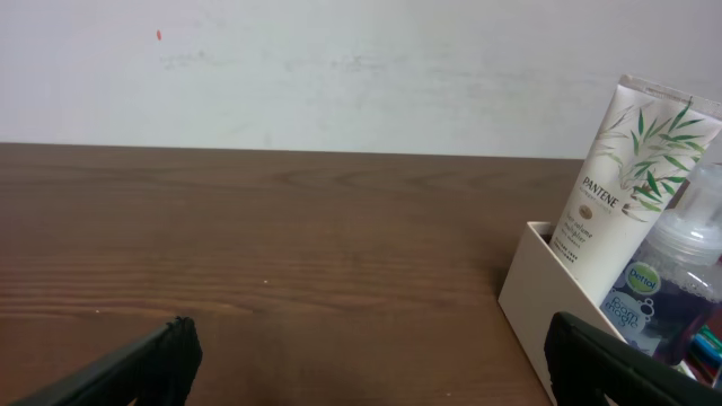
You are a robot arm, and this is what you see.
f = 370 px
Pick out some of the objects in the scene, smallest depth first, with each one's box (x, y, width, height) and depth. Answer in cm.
1. white Pantene tube: [549, 76, 173, 230]; 21.7 cm
2. white box: [499, 222, 125, 183]; 28.4 cm

